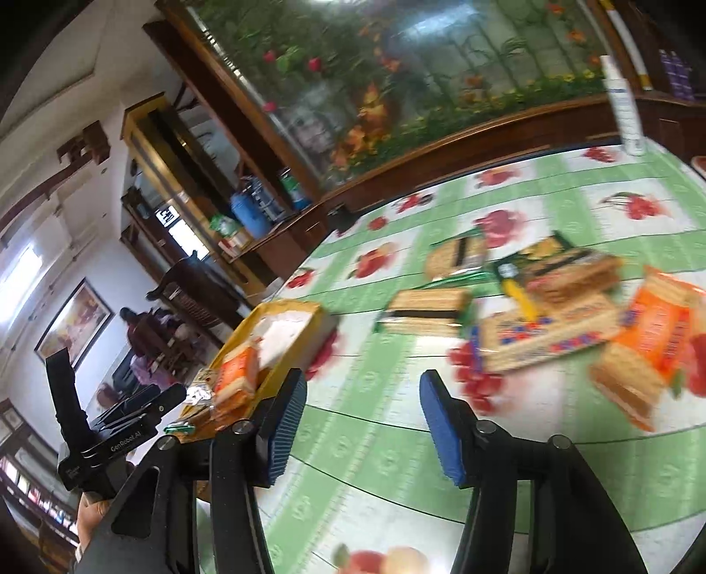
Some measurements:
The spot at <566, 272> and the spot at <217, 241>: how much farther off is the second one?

179.4 centimeters.

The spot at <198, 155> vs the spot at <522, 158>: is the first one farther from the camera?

Yes.

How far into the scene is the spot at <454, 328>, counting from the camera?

21.7 centimeters.

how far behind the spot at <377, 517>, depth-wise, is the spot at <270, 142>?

112.1 centimeters.

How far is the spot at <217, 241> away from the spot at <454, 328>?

218.5 centimeters.

